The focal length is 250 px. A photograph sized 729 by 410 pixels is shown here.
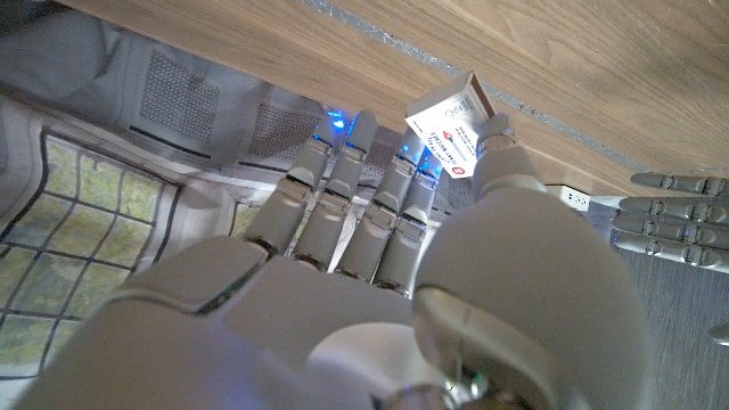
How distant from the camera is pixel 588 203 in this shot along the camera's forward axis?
775 mm

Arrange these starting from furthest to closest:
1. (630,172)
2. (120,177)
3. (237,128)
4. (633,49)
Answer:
(630,172) → (237,128) → (120,177) → (633,49)

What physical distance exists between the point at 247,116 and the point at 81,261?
32.1 cm

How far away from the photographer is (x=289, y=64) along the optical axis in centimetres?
40.2

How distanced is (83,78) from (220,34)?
0.784ft

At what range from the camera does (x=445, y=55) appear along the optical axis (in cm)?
30.5

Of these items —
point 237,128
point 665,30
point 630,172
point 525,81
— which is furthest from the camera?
point 630,172

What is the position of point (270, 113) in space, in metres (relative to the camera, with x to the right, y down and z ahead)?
(-0.193, -0.182, 0.496)

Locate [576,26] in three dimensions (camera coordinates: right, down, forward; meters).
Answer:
(0.191, -0.158, 0.232)

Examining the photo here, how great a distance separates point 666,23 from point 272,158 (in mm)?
507

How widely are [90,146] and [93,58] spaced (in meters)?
0.140

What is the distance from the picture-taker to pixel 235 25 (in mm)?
337

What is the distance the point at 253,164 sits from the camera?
46.8cm

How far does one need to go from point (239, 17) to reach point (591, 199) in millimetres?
1028

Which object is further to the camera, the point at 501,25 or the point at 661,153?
the point at 661,153

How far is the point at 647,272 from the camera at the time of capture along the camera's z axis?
1.449 metres

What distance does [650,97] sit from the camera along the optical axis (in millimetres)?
301

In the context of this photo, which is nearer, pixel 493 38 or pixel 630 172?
pixel 493 38

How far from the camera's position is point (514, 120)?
16.63 inches

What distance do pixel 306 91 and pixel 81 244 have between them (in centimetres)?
41.4

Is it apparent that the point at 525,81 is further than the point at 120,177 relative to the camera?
No

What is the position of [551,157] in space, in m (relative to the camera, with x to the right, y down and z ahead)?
(0.393, -0.111, 0.544)

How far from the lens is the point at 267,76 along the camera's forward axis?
1.511 feet
